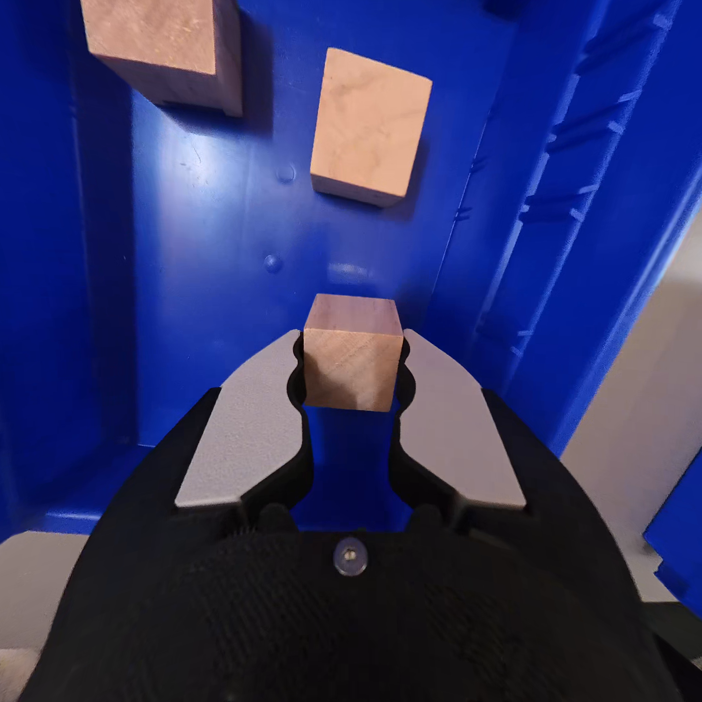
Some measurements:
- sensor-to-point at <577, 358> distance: 8.7 centimetres.
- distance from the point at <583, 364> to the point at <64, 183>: 21.3 centimetres.
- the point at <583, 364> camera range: 8.5 centimetres.
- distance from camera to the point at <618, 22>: 8.8 centimetres.
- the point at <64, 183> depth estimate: 13.0 centimetres.
